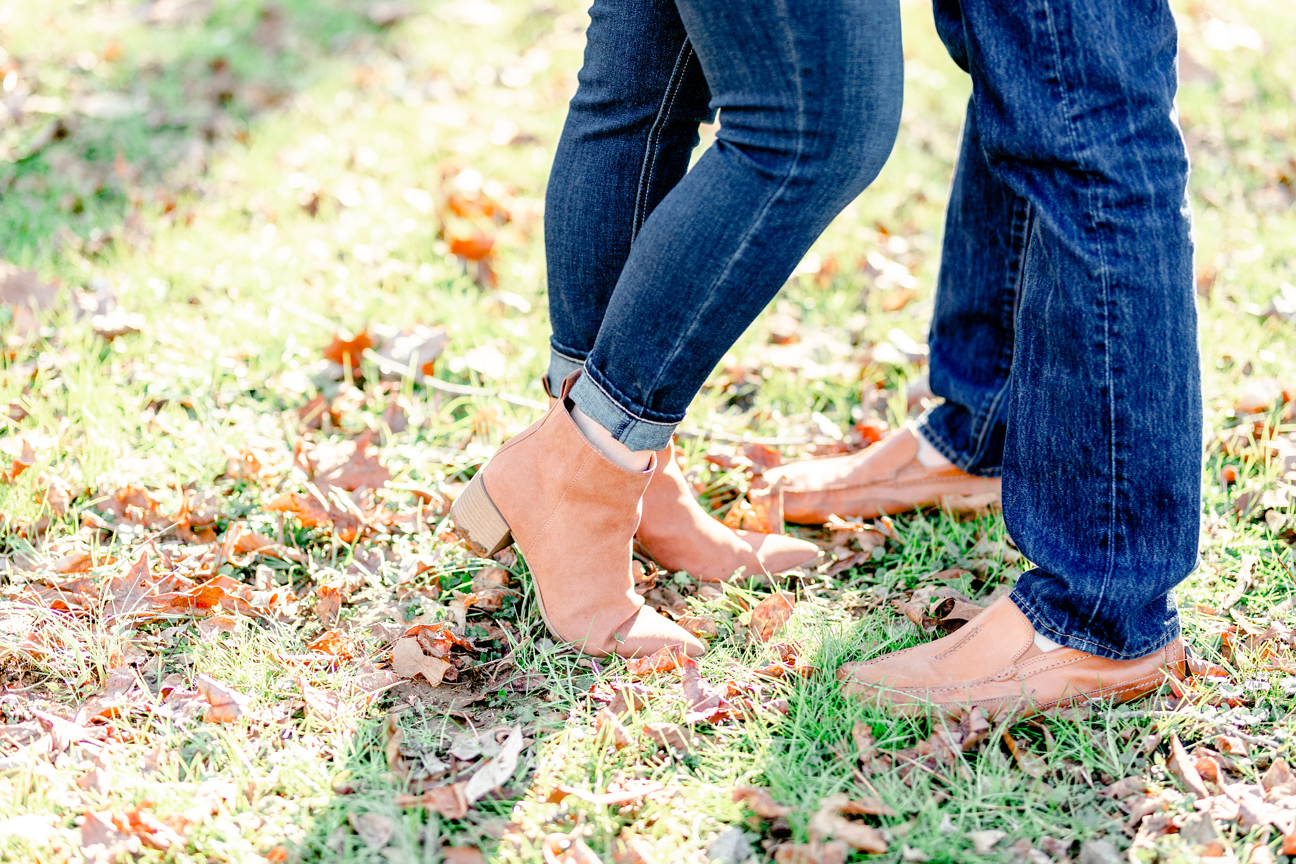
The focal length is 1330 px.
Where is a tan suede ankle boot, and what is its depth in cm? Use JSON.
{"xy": [568, 535], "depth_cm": 111.7}
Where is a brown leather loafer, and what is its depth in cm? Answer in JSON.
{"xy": [1003, 672], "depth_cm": 109.2}
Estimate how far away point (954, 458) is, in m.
1.348
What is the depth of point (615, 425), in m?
1.066
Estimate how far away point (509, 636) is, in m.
1.194
